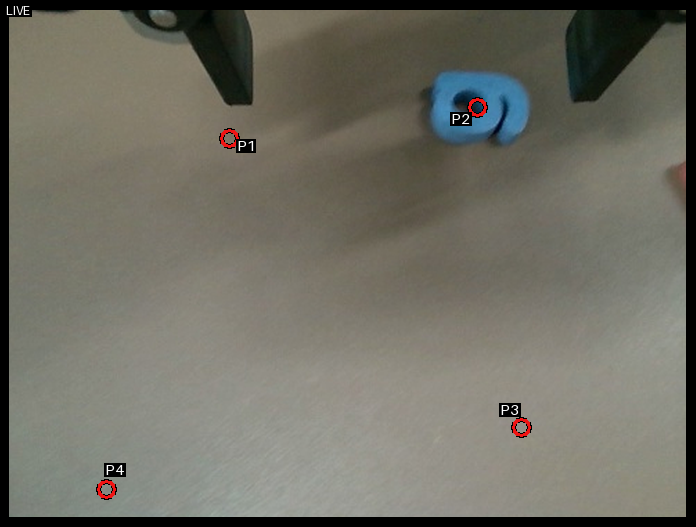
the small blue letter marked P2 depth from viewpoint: 190mm.
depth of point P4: 169mm.
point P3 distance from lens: 166mm.
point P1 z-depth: 196mm.
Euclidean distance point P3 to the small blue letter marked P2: 111mm.
